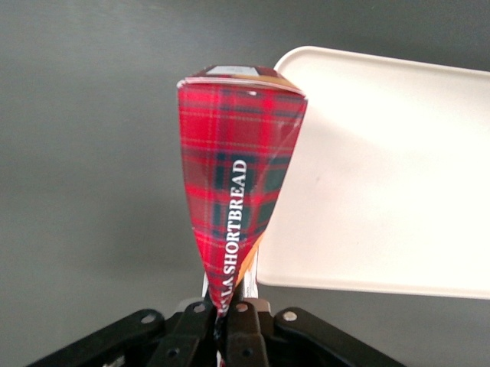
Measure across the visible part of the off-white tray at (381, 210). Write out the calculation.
Real size ≈ 27.1 cm
Edge pixels: (373, 290), (388, 58)
Apparent size = √((388 − 373)² + (290 − 58)²) = 232 px
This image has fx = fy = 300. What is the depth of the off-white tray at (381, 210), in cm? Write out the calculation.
Distance = focal length × real size / apparent size = 300 × 27.1 / 232 = 35.0 cm
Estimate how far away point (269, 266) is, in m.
0.36
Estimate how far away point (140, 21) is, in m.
0.27
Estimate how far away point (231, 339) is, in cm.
9.1
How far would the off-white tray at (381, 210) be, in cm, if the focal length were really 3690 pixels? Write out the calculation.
Distance = focal length × real size / apparent size = 3690 × 27.1 / 232 = 431.0 cm
